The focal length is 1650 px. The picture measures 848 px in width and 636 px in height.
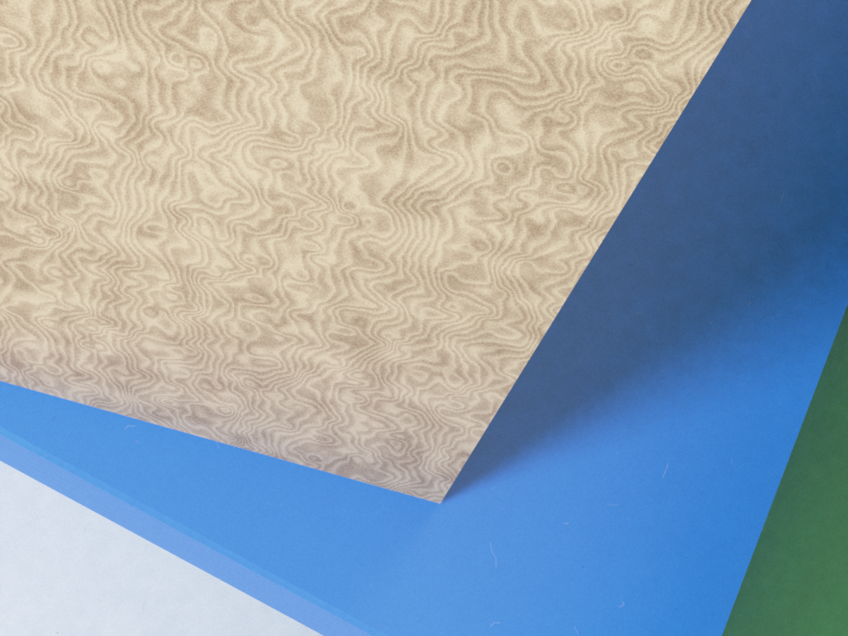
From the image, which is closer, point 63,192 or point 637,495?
point 63,192

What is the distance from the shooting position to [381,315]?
1.749ft

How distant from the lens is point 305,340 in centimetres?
55.7

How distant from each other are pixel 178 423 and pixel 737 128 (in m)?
0.31

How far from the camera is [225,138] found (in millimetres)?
468

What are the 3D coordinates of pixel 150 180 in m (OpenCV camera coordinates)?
(-0.081, -0.041, 0.493)

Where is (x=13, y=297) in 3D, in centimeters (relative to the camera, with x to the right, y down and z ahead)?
(-14.2, -0.7, 57.0)

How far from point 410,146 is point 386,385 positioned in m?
0.14

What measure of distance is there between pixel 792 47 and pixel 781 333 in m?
0.16

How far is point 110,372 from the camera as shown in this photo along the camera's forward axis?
0.60 meters

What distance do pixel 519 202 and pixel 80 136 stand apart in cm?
12.9

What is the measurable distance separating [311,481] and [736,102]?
0.29 meters

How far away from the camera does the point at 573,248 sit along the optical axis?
48.0cm

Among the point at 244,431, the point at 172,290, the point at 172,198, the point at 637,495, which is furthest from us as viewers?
the point at 637,495

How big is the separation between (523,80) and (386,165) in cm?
5.8

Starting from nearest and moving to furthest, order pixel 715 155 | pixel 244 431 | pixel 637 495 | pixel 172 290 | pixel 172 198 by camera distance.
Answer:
pixel 172 198
pixel 172 290
pixel 244 431
pixel 637 495
pixel 715 155

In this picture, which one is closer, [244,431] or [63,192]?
[63,192]

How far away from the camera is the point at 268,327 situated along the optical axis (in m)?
0.55

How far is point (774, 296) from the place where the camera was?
2.392 ft

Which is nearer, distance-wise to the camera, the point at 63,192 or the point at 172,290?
the point at 63,192

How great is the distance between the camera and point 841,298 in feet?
2.42

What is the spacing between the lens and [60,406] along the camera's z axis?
2.062 feet

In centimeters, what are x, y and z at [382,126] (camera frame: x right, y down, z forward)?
(-1.1, -5.2, 44.9)
